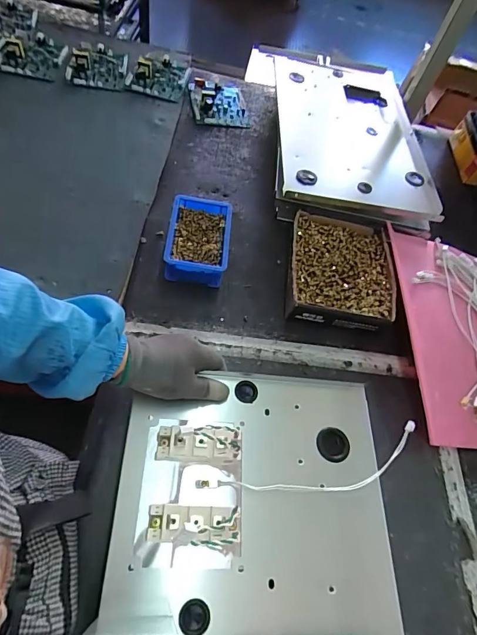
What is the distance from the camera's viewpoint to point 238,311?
64.3 cm

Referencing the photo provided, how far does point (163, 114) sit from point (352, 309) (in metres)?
0.620

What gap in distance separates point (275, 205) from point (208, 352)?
0.378m

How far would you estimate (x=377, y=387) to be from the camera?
61.8cm

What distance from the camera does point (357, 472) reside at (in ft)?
1.576

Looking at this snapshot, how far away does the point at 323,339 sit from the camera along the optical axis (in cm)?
64.6

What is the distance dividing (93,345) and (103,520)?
21.3cm

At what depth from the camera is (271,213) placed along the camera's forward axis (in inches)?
30.28

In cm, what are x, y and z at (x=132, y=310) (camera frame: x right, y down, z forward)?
(-16.3, -1.1, 60.2)

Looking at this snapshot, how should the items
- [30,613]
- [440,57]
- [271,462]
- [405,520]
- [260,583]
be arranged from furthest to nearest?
[440,57] > [405,520] > [271,462] > [260,583] > [30,613]

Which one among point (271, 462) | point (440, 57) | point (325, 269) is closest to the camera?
point (271, 462)

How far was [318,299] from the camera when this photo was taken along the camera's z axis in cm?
64.7

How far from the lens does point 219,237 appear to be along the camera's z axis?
0.661 m

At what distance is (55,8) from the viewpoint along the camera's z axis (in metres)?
1.536

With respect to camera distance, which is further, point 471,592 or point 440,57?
point 440,57

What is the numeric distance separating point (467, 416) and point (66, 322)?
57.2 cm

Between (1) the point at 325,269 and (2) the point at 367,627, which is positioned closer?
(2) the point at 367,627

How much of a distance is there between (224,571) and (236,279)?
1.393 ft

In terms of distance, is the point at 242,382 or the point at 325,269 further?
the point at 325,269

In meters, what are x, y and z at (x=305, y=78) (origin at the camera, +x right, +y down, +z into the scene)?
(0.159, -0.563, 0.925)

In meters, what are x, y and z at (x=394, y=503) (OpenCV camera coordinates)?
(0.212, 0.254, 0.533)

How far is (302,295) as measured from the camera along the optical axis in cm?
64.1

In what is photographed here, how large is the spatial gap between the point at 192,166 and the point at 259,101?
0.315 meters
